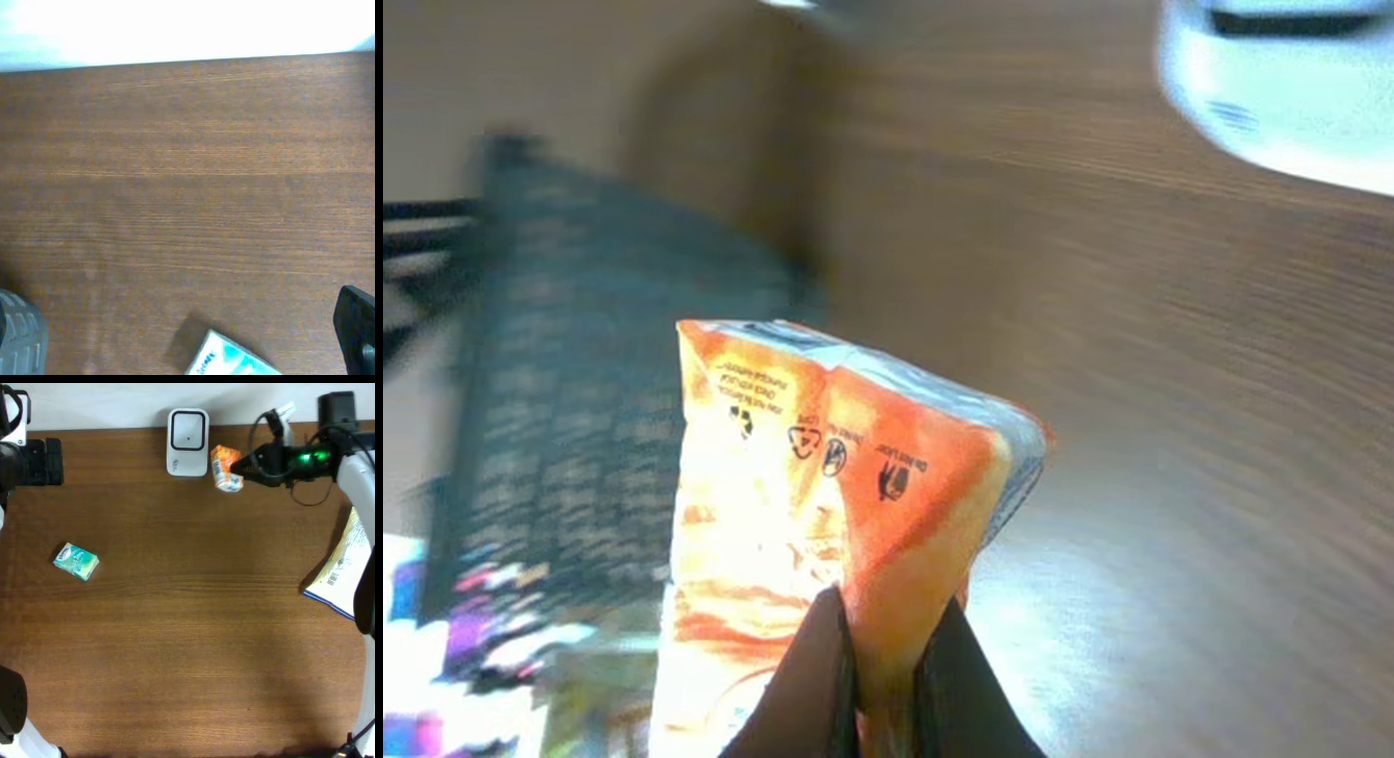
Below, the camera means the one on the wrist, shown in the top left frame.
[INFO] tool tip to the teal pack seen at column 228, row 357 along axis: 13 centimetres.
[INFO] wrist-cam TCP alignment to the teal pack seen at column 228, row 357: Right by 5 centimetres / down by 19 centimetres.
